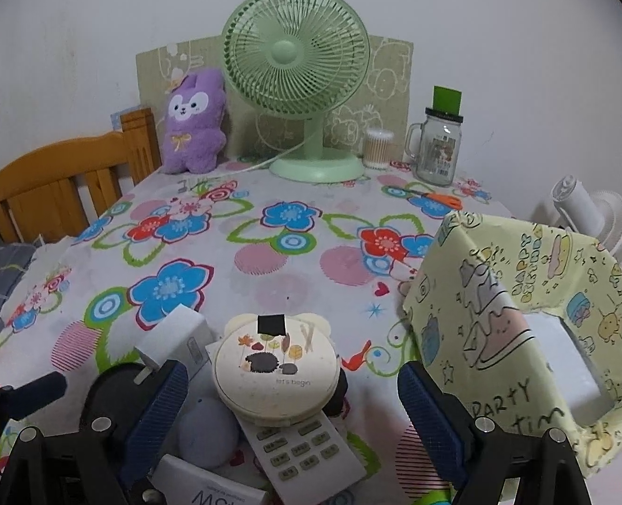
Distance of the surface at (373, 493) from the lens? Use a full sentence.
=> The estimated depth of the surface at (373, 493) from the camera is 11.2 cm.
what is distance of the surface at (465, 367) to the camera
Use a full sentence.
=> Along the camera's viewing axis, the surface at (465, 367) is 11.9 cm out.
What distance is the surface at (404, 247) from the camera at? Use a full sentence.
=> Seen from the camera, the surface at (404, 247) lies at a depth of 31.2 cm.
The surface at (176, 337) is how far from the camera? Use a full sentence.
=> Along the camera's viewing axis, the surface at (176, 337) is 15.6 cm out.
